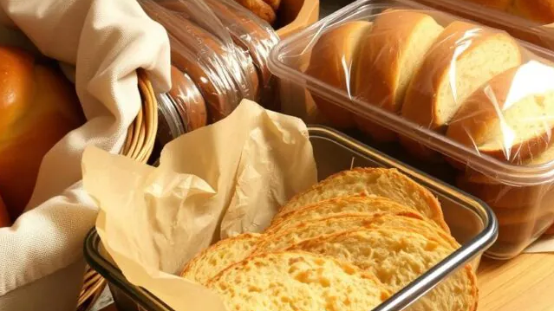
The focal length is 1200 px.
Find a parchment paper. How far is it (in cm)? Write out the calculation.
Position in the image: (199, 210)
Edge pixels: (154, 294), (258, 106)
Apparent size = √((258 - 154)² + (294 - 106)²) = 215 px
Actual size ≈ 14.6 cm
Depth = focal length · actual size / apparent size = 1200 · 14.6 / 215 = 81.5 cm
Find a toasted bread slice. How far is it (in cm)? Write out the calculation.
Position in the image: (351, 225)
Edge pixels: (263, 236), (451, 236)
Apparent size = 451 - 263 = 188 px
Actual size ≈ 12.4 cm
Depth = focal length · actual size / apparent size = 1200 · 12.4 / 188 = 79.1 cm
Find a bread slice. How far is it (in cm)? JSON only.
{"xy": [306, 301], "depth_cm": 72.6}
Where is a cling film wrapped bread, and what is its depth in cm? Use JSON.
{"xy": [210, 42], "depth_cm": 96.2}
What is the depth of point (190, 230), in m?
0.815
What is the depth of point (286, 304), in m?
0.727
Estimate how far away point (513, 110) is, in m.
0.856
